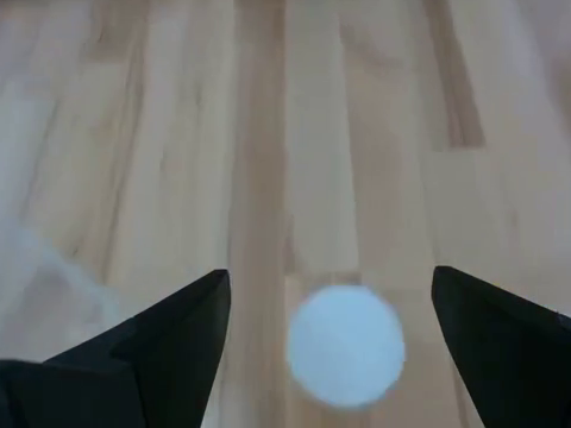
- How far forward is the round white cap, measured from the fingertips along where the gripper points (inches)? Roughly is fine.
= 1
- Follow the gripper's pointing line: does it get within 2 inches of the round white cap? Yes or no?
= Yes
